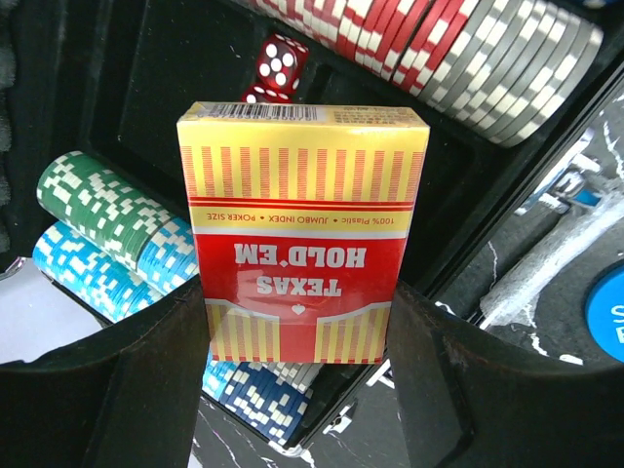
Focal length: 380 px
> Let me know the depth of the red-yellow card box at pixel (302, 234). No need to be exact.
about 11 cm
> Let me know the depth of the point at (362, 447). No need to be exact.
about 24 cm
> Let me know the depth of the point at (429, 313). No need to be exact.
about 10 cm
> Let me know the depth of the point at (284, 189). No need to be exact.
about 11 cm
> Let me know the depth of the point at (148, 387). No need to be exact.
about 8 cm
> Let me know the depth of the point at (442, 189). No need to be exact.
about 15 cm
